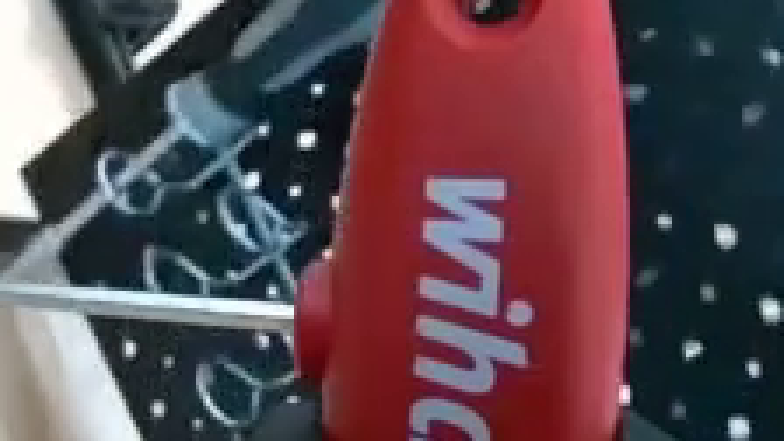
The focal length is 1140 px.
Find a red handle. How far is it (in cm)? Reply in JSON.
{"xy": [463, 306], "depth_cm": 9.0}
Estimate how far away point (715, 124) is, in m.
0.332
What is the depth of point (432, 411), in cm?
9.2
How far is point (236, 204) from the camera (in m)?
0.387
